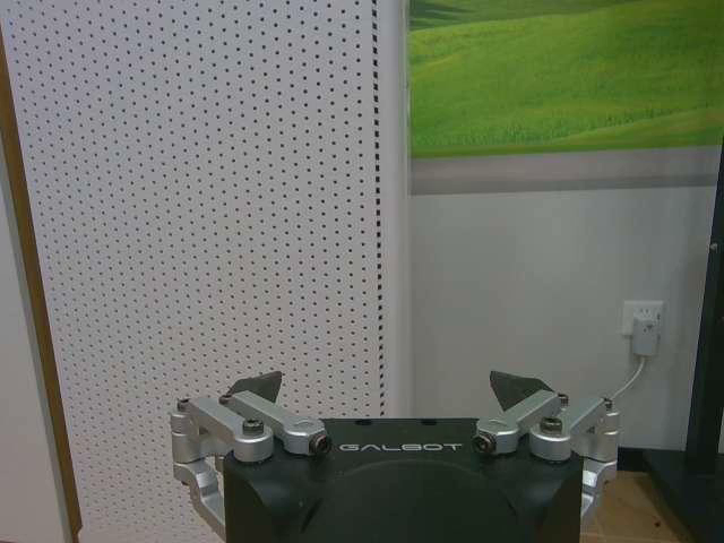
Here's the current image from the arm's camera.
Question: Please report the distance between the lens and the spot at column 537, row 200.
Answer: Around 101.3 cm.

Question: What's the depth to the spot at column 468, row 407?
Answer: Around 113.5 cm.

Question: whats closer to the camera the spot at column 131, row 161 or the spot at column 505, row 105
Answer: The spot at column 131, row 161.

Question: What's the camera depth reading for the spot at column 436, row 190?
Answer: Around 104.7 cm.

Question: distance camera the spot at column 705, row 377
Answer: Around 89.8 cm.

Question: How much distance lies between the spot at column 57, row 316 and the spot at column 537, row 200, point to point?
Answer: Around 95.6 cm.

